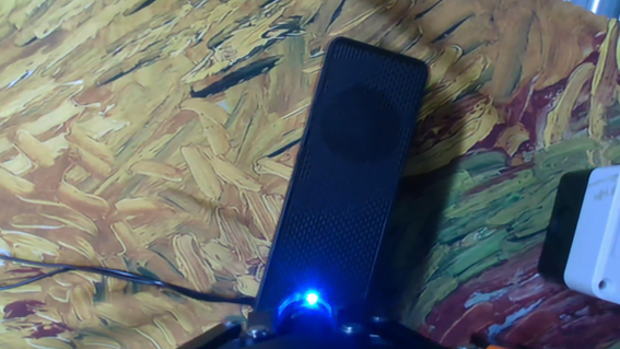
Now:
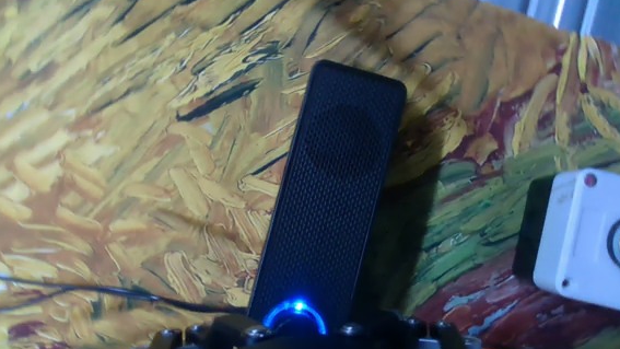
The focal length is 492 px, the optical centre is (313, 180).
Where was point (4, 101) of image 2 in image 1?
[8, 68]
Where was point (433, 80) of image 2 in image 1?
[464, 64]
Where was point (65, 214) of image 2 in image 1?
[68, 190]
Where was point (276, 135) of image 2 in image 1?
[295, 116]
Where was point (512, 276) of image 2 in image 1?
[537, 274]
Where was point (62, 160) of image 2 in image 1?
[68, 133]
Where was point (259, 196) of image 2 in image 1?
[275, 179]
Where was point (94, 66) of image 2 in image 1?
[104, 35]
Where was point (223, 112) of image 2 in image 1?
[240, 89]
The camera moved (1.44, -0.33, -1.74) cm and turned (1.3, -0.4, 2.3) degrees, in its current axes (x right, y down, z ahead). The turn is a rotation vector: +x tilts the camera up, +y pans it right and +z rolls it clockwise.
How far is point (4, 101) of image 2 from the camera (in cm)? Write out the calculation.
Match in image 1: (8, 68)
Lens distortion: small
With the camera's turn undone = (8, 68) rotated by (-1.3, 0.4, -2.3) degrees = (10, 92)
Parallax in y = 92 - 101 = -9 px, too small to triangulate
Estimated depth ≈ 34.6 cm
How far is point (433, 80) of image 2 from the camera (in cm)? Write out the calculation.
Match in image 1: (464, 64)
Lens distortion: small
With the camera's turn undone = (464, 64) rotated by (-1.3, 0.4, -2.3) degrees = (462, 69)
Parallax in x = 462 - 433 = 29 px
Pixels from centre = 462 - 313 = 149 px
Depth = (focal length * move right - pixels from centre * move ahead) / parallax = (492 * 1.44 - 149 * (-1.74)) / 29 = (708.48 - (-259.26)) / 29 = 967.74 / 29 = 33.4 cm
